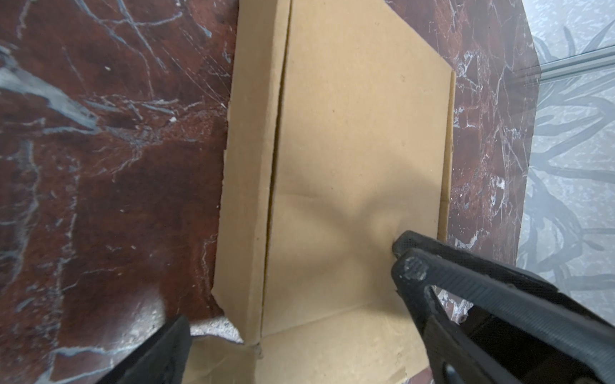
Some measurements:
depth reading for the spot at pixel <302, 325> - 11 centimetres.
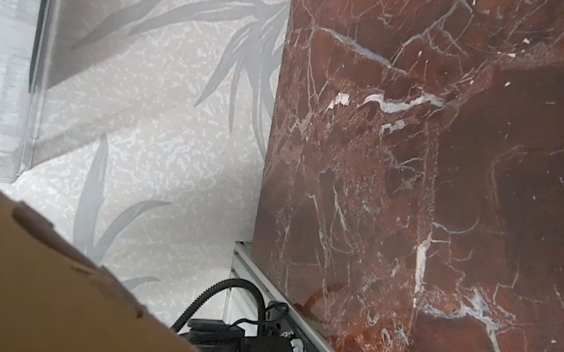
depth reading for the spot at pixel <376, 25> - 42 centimetres.
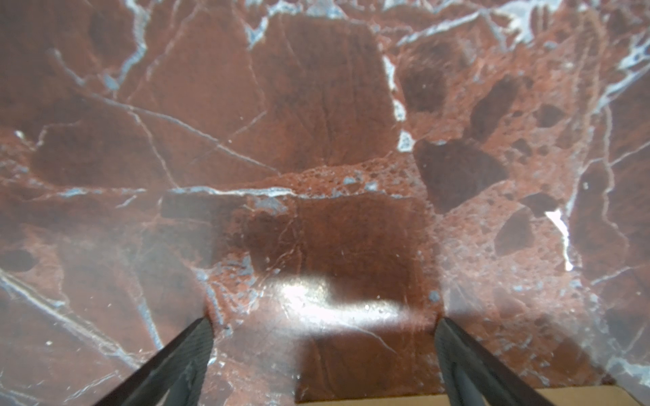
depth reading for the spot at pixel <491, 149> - 8 centimetres.
